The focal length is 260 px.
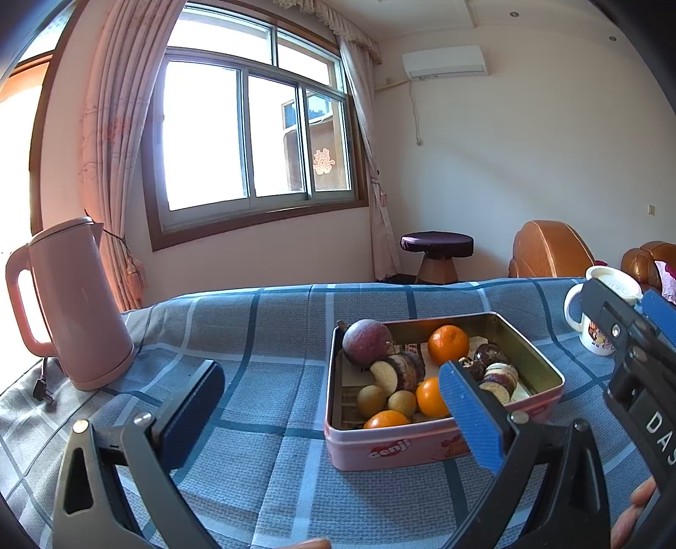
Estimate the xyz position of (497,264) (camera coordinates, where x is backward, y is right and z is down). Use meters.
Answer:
(-2.075, 1.576, -0.227)

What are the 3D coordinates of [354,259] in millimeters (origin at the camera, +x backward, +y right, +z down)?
(-2198, 203, -252)

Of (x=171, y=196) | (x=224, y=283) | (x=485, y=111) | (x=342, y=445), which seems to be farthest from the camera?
(x=485, y=111)

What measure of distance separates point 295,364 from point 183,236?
1014 mm

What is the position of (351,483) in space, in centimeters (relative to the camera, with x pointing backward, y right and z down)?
(-14.7, 1.5, 14.0)

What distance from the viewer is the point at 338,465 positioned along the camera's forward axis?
0.514 ft

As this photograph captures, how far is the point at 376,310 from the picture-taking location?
0.326 m

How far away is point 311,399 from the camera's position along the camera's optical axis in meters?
0.239

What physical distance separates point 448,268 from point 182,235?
1840 mm

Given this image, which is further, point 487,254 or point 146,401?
point 487,254

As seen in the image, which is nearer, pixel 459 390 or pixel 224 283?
pixel 459 390

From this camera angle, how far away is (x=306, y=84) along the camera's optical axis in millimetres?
1510

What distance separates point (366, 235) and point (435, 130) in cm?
125.1

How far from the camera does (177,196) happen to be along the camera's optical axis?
3.397 ft

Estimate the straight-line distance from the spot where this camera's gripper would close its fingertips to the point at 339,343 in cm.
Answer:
14.4

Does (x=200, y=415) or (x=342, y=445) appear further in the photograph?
(x=342, y=445)

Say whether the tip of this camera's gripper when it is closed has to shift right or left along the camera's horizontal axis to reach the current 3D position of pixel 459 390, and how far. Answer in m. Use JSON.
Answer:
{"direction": "right", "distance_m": 0.052}

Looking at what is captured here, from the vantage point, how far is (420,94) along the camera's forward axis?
186.8 centimetres

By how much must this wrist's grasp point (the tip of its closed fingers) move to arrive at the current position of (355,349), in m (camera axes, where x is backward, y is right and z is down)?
(-0.108, 0.023, 0.022)

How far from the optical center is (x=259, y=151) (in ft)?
4.577

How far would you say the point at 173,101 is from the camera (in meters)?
0.855

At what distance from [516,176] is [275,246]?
6.952 feet

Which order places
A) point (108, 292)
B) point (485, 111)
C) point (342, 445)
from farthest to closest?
point (485, 111)
point (108, 292)
point (342, 445)

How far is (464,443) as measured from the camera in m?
0.145

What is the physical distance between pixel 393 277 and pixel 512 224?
1303mm

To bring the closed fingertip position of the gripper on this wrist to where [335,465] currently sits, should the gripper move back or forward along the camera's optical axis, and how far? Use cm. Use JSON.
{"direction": "forward", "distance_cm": 2.9}

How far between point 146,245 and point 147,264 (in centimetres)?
8.3
